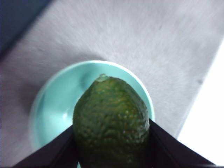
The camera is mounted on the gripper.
| the fruit at (111, 122) camera distance | 8.7 centimetres |
| lens-to-bowl at (52, 105) distance | 19.0 centimetres |
| true distance the fruit at (111, 122) to the bowl at (52, 105) | 12.6 centimetres |
